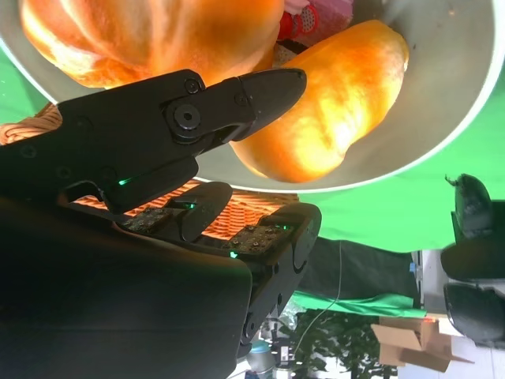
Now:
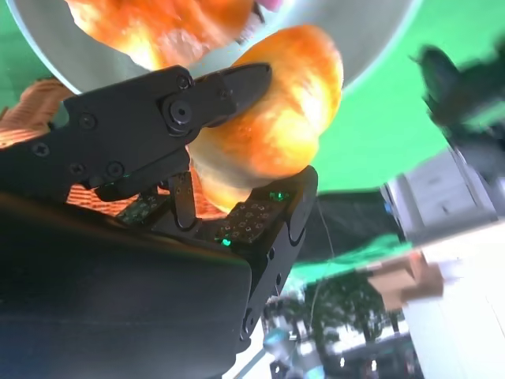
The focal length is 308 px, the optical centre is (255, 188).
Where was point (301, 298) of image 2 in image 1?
[293, 325]
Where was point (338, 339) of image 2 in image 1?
[323, 369]
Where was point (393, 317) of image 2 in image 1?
[387, 369]
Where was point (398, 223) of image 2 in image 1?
[419, 285]
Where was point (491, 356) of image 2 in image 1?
out of view
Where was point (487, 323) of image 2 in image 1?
out of view
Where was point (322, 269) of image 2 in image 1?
[323, 305]
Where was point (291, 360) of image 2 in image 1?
[266, 376]
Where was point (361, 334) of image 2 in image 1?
[349, 372]
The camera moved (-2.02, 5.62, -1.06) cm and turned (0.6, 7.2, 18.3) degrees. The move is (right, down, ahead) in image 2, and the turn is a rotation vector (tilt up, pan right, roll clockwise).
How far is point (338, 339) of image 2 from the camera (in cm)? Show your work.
In image 1: (323, 369)
Lens distortion: small
Corrected for the turn = (323, 369) rotated by (-0.6, -7.2, -18.3) degrees = (336, 344)
Disparity in y = 344 - 339 = 5 px, too small to triangulate
Estimated depth ≈ 458.2 cm
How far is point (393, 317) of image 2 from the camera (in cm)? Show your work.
In image 1: (387, 369)
Lens distortion: small
Corrected for the turn = (387, 369) rotated by (-0.6, -7.2, -18.3) degrees = (392, 321)
Disparity in y = 321 - 317 = 4 px, too small to triangulate
Estimated depth ≈ 446.4 cm
